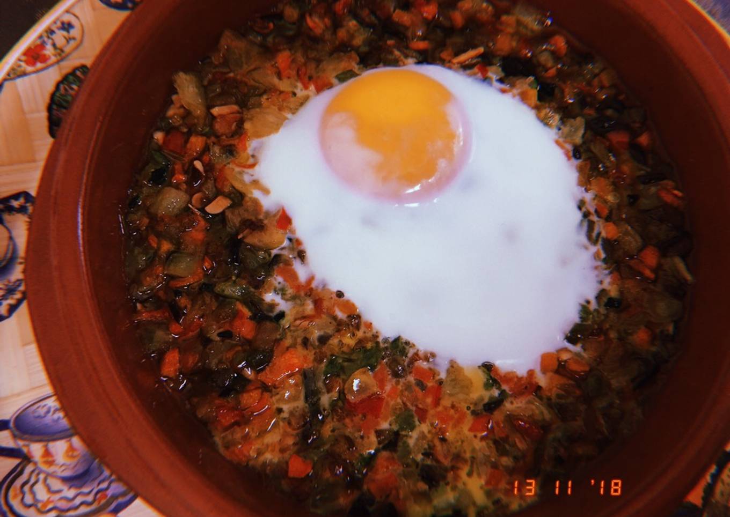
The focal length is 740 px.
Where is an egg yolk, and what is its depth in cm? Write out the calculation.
Pixel: (394, 134)
Opposite edges: (322, 119), (466, 150)
Size in the image = sqrt((466 - 322)**2 + (150 - 119)**2) = 147 px
True size ~ 3.9 cm
Distance from the camera = focal length * true size / size in the image = 740 * 3.9 / 147 = 19.6 cm
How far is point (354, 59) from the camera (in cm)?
22.2
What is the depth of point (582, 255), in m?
0.205
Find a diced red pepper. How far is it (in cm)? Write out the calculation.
Pixel: (282, 367)
Opposite edges: (261, 381), (300, 355)
Size in the image = sqrt((300 - 261)**2 + (381 - 355)**2) = 47 px
True size ~ 1.3 cm
Distance from the camera = focal length * true size / size in the image = 740 * 1.3 / 47 = 20.5 cm
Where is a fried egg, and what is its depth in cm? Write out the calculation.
Pixel: (437, 214)
Opposite edges: (303, 109), (574, 318)
Size in the image = sqrt((574 - 303)**2 + (318 - 109)**2) = 342 px
True size ~ 9.3 cm
Distance from the camera = focal length * true size / size in the image = 740 * 9.3 / 342 = 20.1 cm
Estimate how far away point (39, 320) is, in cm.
18.1
